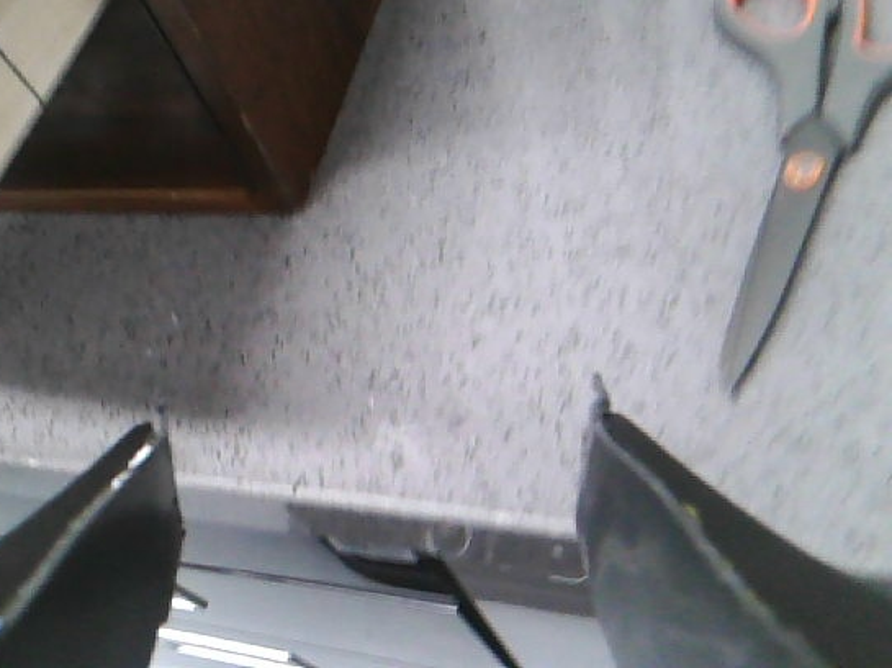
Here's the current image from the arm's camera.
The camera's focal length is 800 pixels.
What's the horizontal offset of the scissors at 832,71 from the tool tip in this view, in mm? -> 168 mm right
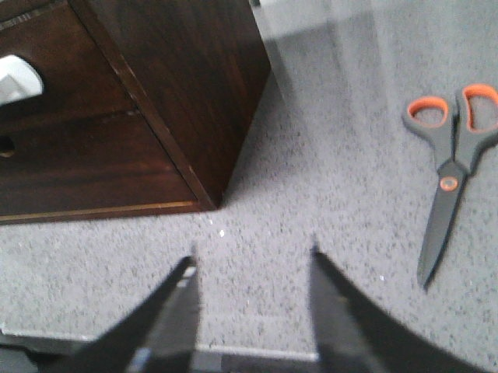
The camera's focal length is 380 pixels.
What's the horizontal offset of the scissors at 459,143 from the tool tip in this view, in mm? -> 158 mm right
